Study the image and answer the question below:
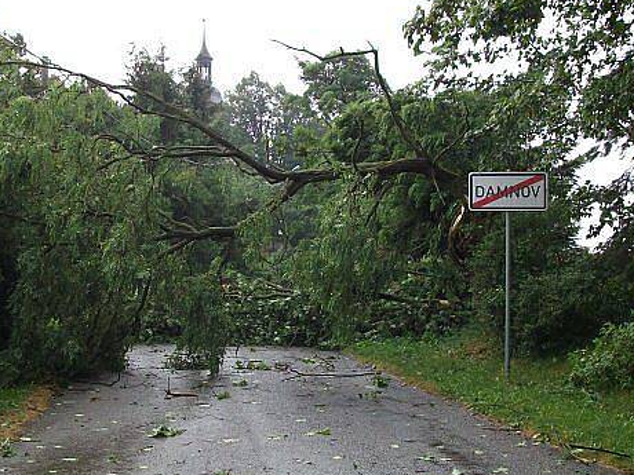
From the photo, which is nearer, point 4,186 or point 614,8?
point 614,8

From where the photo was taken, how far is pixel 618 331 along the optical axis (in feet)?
38.8

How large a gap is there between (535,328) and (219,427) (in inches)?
230

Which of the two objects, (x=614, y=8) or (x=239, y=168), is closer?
(x=614, y=8)

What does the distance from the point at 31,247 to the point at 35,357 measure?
66.4 inches

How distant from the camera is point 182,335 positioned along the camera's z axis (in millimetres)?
15245

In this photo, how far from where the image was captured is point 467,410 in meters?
11.0

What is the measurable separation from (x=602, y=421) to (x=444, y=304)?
33.9ft

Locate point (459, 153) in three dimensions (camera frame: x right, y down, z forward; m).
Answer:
(2.66, -1.58, 17.01)

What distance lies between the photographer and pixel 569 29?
12.9m

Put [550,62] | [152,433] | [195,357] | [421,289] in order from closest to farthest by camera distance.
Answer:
1. [152,433]
2. [550,62]
3. [195,357]
4. [421,289]

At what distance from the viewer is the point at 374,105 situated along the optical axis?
1676 centimetres

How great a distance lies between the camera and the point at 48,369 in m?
13.8

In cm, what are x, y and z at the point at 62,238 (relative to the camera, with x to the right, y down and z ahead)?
(-385, 2, 1331)

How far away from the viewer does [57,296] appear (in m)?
13.3

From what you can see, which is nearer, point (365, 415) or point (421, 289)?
point (365, 415)

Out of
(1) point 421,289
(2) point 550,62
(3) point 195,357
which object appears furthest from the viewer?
(1) point 421,289

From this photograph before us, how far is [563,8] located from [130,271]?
7.33 metres

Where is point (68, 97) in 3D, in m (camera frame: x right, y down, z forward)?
(-3.88, -2.19, 13.71)

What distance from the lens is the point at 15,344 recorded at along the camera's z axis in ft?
43.4

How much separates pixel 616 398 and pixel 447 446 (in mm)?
2961

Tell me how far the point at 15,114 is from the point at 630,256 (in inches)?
363

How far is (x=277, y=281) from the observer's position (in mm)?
21730
